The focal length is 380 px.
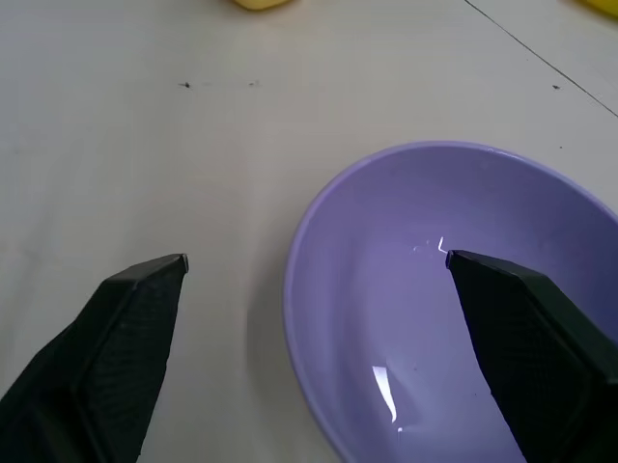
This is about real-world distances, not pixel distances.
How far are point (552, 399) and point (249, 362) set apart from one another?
0.380ft

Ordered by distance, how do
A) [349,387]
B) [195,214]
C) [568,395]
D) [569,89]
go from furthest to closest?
[569,89], [195,214], [349,387], [568,395]

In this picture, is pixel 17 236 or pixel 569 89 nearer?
pixel 17 236

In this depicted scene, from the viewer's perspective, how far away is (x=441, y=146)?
0.156m

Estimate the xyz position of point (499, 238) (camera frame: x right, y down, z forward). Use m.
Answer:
(0.090, 0.003, 0.174)

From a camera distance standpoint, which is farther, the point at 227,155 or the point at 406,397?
the point at 227,155

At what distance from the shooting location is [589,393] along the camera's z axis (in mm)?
56

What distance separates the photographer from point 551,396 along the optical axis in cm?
6.3

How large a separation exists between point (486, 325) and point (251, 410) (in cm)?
10.0

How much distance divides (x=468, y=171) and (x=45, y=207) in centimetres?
20.2

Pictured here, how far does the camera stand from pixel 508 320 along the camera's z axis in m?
0.075

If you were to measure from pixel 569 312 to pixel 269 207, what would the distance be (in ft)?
0.483

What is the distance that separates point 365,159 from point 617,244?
100 mm

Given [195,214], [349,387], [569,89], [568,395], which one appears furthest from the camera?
[569,89]

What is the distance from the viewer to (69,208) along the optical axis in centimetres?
19.0

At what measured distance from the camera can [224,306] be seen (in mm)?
169

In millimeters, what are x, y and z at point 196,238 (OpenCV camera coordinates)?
(-52, 4, 186)

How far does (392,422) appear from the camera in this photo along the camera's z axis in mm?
144

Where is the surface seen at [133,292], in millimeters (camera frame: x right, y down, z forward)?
(-32, 12, 71)

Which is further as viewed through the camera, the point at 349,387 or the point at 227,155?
the point at 227,155

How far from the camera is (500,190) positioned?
166 mm

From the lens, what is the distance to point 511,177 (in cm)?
16.1

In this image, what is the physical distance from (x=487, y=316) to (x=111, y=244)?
16.5 cm
